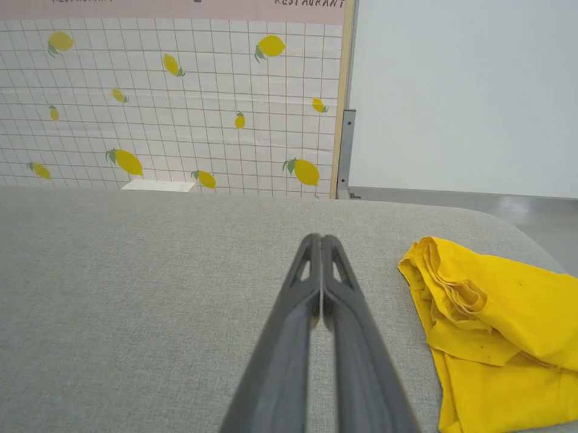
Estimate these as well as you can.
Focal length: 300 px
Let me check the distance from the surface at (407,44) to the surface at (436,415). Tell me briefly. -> I'd say 100.0 cm.
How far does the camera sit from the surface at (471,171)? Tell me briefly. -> Maybe 107.4 cm.
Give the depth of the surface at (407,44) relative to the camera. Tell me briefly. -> I'd say 88.9 cm.
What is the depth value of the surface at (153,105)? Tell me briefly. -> Maybe 90.8 cm.
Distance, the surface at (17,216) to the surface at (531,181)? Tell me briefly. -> Best guess: 146.3 cm.
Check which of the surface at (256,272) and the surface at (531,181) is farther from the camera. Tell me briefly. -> That's the surface at (531,181).
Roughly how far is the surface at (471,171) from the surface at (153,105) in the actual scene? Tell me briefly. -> roughly 111.7 cm
